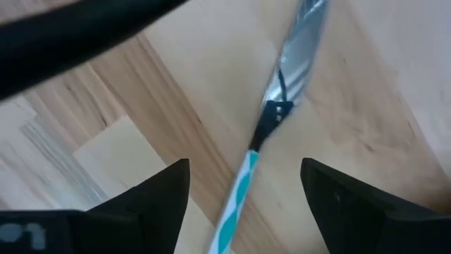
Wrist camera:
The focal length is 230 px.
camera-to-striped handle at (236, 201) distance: 13.7 cm
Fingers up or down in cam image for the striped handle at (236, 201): down
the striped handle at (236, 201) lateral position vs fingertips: left by 0.5 cm
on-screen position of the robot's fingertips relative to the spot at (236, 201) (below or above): above
